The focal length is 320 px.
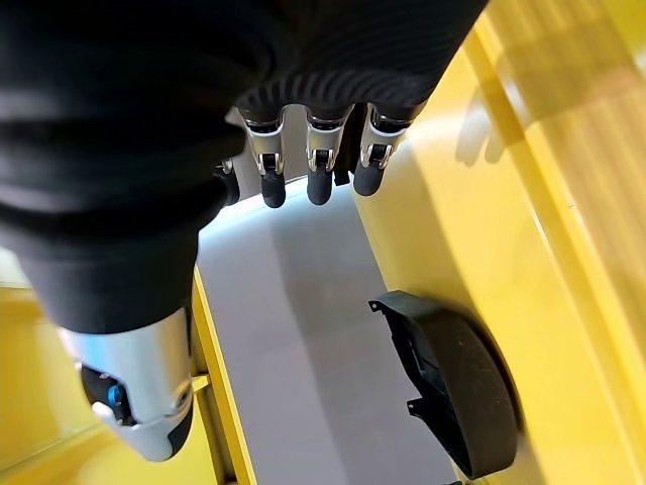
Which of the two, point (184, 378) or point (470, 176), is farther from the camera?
point (470, 176)

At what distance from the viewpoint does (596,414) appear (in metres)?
0.15

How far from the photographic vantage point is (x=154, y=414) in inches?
3.12

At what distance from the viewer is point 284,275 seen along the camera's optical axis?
724 millimetres

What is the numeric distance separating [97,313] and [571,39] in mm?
187

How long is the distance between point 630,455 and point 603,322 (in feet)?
0.20

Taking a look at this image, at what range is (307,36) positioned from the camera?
0.208 ft

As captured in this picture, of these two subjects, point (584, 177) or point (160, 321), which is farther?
point (584, 177)

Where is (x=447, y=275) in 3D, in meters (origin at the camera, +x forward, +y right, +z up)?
(0.269, 0.118, -0.015)

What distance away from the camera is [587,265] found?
5.09 inches

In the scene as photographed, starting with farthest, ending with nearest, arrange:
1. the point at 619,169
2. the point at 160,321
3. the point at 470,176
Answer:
1. the point at 470,176
2. the point at 619,169
3. the point at 160,321

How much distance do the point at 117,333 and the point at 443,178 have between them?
21.6cm

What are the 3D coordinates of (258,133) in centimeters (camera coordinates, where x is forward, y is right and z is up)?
(14.2, -2.2, 5.5)

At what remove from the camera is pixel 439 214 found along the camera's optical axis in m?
0.24

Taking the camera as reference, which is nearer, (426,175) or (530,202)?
(530,202)

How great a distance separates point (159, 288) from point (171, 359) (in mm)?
22

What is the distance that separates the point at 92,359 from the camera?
0.225 ft

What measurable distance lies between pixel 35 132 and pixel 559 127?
165 mm

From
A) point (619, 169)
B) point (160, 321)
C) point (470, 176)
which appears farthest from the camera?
point (470, 176)

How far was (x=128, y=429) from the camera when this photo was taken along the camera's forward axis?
0.08 m

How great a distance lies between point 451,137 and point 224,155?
17.6 centimetres

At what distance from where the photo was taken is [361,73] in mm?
79

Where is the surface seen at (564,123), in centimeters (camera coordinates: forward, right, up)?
(12.7, 10.2, 5.4)
